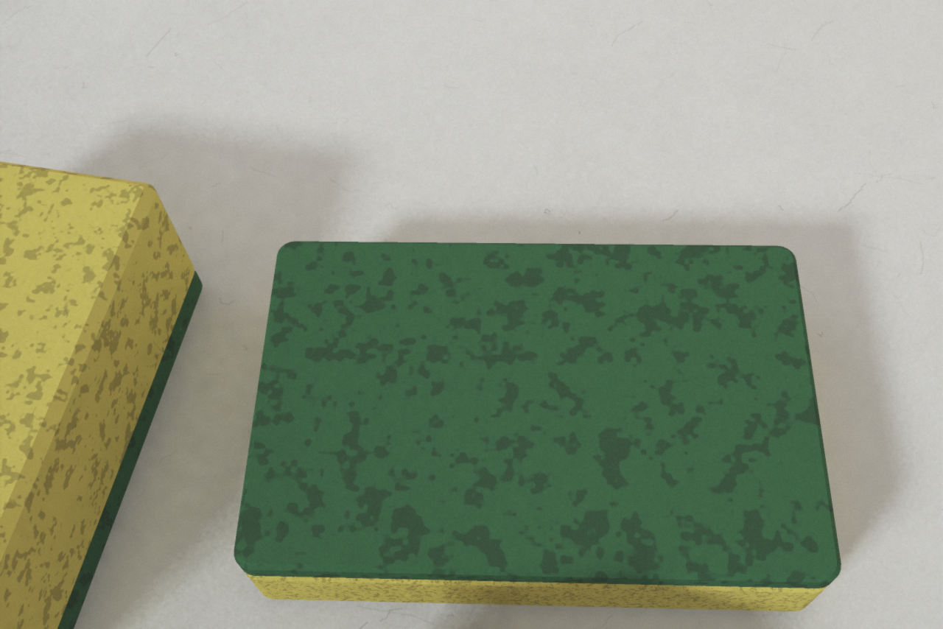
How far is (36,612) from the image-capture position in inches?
7.37

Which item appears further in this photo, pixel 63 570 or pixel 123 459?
pixel 123 459

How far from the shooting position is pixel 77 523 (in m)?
0.198

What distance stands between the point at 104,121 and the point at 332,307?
4.00 inches

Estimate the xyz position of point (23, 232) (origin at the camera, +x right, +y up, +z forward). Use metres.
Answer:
(-0.089, 0.016, 0.203)

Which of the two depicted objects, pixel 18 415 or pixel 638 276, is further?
pixel 638 276

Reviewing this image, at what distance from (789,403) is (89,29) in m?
0.212

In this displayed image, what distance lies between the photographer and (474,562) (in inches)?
7.24

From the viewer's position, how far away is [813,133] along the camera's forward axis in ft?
0.852

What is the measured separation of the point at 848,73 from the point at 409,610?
0.583 ft

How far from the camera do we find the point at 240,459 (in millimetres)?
221

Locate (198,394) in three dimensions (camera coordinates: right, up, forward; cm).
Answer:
(-6.1, -1.8, 22.9)

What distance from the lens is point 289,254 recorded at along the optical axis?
8.56 inches

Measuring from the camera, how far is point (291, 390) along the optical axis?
20.2 cm

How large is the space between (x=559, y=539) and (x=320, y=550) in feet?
0.142

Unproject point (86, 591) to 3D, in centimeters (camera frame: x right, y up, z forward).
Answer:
(-7.7, -5.6, 20.6)

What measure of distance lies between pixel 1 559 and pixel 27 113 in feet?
0.463

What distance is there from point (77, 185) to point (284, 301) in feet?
0.157

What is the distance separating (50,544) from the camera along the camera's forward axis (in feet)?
0.619

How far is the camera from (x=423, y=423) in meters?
0.197
